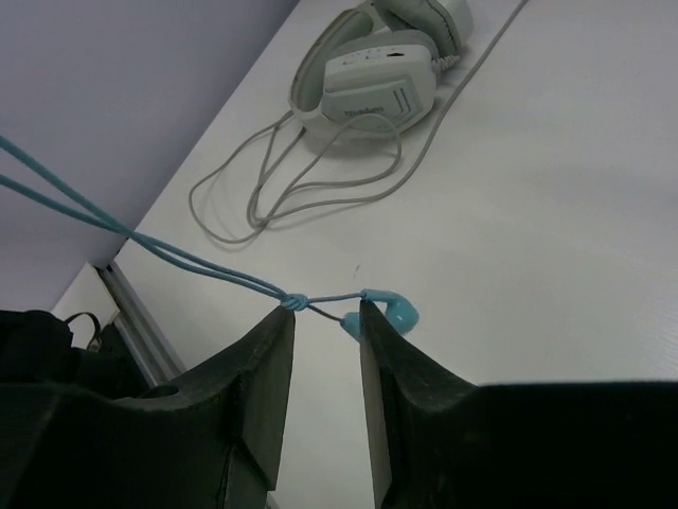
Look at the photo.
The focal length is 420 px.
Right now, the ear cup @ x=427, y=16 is 0.320m from the gripper tips.
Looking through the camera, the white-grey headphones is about 0.354m away.
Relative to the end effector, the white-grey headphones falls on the right.
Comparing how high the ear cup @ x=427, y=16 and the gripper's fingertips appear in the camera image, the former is higher.
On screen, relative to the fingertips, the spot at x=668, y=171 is higher.
